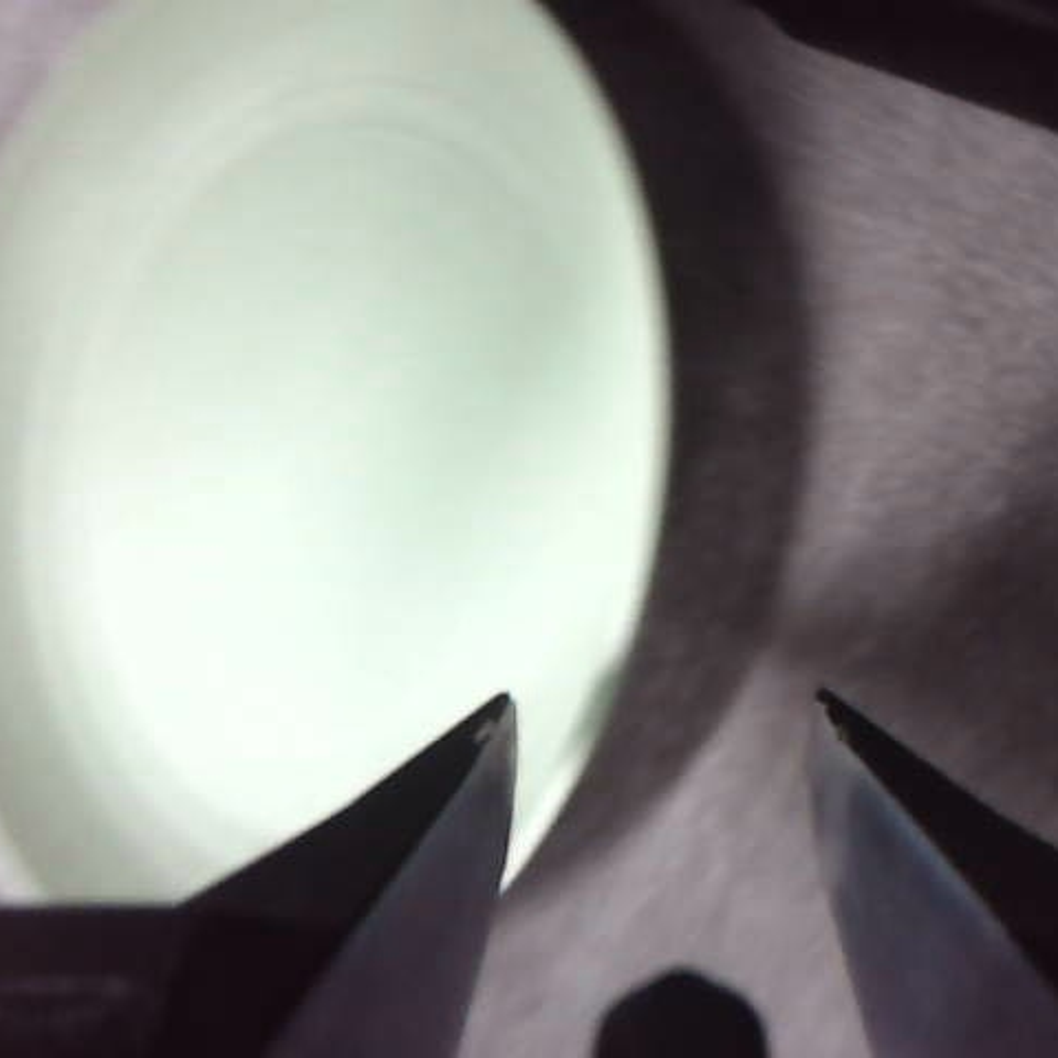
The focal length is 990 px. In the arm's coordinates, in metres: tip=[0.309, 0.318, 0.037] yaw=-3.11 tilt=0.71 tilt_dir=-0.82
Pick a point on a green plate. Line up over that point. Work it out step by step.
Green plate: pixel (307, 358)
Where the gripper would land: (748, 711)
Gap right in the image: about -0.097 m
Gap up in the image: about 0.069 m
Image right, in the arm's axes = (cos(yaw), sin(yaw)) = (cos(-3.11), sin(-3.11)) = (-1.000, -0.032)
Image up, in the arm's axes = (-sin(yaw), cos(yaw)) = (0.032, -1.000)
Move = gap right * image right + gap up * image up = -0.097 * (-1.000, -0.032) + 0.069 * (0.032, -1.000) = (0.099, -0.066) m
Target = tip + move = (0.309, 0.318) + (0.099, -0.066) = (0.408, 0.252) m
Length of the move = sqrt(0.099^2 + (-0.066)^2) = 0.119 m
Lined up already (within 0.02 m)? 0.119 >= 0.02, so no
